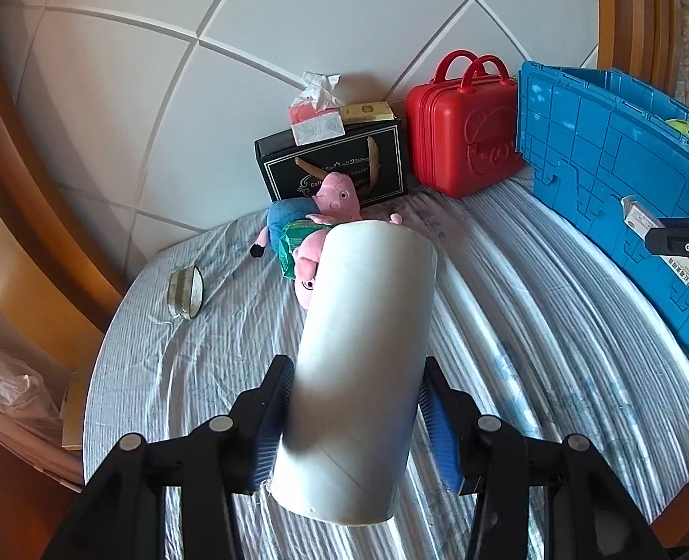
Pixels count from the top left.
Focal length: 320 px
What is the depth value of point (270, 159)?

~52.9 cm

I'd like the distance from the camera to point (256, 95).

~55.0 cm

Report the point-to-point distance between point (537, 48) and point (90, 190).

~119.5 cm

Give the depth of point (537, 48) relative to the camera.

~55.2 cm

